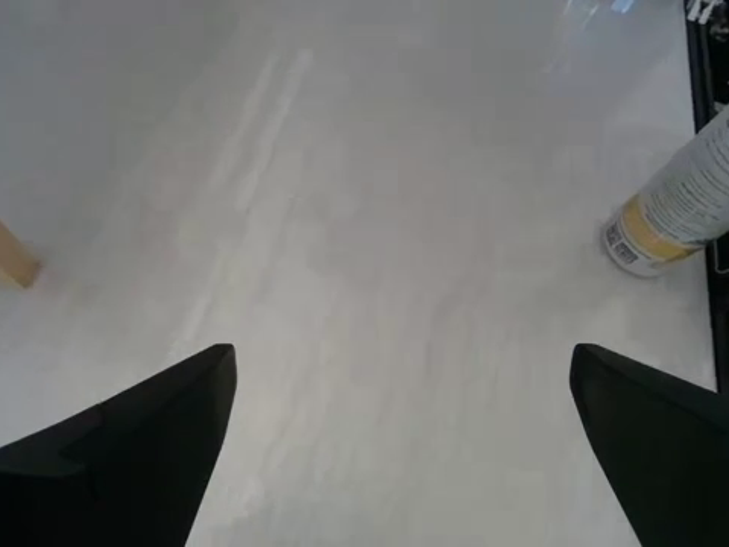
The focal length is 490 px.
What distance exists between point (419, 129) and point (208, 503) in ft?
1.018

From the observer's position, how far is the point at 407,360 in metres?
0.316

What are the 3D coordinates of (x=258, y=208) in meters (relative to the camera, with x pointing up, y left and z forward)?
(0.046, 0.076, 0.350)

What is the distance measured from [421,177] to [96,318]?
24.9cm

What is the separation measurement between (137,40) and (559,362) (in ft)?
1.370

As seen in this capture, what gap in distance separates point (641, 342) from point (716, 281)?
0.280ft

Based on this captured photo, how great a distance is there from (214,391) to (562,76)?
1.547 feet

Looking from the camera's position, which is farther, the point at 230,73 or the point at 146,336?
the point at 230,73

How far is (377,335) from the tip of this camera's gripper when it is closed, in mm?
212

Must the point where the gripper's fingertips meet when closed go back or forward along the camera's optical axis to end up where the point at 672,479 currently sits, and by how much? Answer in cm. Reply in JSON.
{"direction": "back", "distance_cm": 3.4}

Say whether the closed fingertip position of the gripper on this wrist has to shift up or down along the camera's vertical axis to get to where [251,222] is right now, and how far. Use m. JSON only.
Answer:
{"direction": "up", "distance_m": 0.056}

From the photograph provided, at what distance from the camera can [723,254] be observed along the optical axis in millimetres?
368

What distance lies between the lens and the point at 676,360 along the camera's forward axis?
344 millimetres

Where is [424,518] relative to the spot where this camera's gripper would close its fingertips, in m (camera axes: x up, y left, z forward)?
(-0.118, -0.026, 0.166)

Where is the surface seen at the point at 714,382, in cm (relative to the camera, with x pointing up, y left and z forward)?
(-7.5, -24.2, 34.1)

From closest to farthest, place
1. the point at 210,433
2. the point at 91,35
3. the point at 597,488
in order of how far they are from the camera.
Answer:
1. the point at 210,433
2. the point at 597,488
3. the point at 91,35

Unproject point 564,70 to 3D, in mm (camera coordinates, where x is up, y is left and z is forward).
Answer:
(190, -187, 465)

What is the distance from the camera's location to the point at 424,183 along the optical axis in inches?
15.02

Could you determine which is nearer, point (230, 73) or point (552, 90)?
point (230, 73)

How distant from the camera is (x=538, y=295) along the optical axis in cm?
35.1

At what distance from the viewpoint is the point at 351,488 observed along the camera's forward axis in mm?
277

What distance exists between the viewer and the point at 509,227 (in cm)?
37.4

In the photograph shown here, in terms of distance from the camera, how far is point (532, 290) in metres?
0.352

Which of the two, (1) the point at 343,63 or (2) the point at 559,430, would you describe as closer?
(2) the point at 559,430

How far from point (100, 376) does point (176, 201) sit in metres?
0.128

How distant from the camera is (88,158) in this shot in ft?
1.143

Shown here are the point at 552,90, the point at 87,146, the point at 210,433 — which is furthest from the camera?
the point at 552,90
